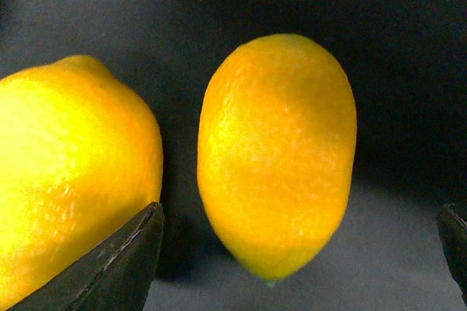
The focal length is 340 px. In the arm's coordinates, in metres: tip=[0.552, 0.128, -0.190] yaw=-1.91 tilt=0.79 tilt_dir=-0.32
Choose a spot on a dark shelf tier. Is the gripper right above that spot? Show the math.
Dark shelf tier: at (422, 35)
Where the gripper would land: (296, 215)
Gap right in the picture ≈ 0.057 m
Gap up in the picture ≈ 0.078 m
Picture right, in the arm's axes = (cos(yaw), sin(yaw)) = (cos(-1.91), sin(-1.91)) = (-0.333, -0.943)
Picture up, in the arm's axes = (-sin(yaw), cos(yaw)) = (0.943, -0.333)
Move = gap right × picture right + gap up × picture up = 0.057 × (-0.333, -0.943) + 0.078 × (0.943, -0.333) = (0.055, -0.080) m
Goal = tip + move = (0.552, 0.128) + (0.055, -0.080) = (0.607, 0.048) m
Length of the move = √(0.055² + (-0.080)²) = 0.097 m
Lined up (within 0.02 m)? 0.097 ≥ 0.02, so no
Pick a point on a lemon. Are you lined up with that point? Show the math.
Lemon: at (277, 153)
Where the gripper would land: (296, 215)
Gap right in the picture ≈ -0.006 m
Gap up in the picture ≈ 0.016 m
Picture right, in the arm's axes = (cos(yaw), sin(yaw)) = (cos(-1.91), sin(-1.91)) = (-0.333, -0.943)
Picture up, in the arm's axes = (-sin(yaw), cos(yaw)) = (0.943, -0.333)
Move = gap right × picture right + gap up × picture up = -0.006 × (-0.333, -0.943) + 0.016 × (0.943, -0.333) = (0.017, 0.000) m
Goal = tip + move = (0.552, 0.128) + (0.017, 0.000) = (0.569, 0.128) m
Length of the move = √(0.017² + 0.000²) = 0.017 m
Lined up (within 0.02 m)? 0.017 < 0.02, so yes
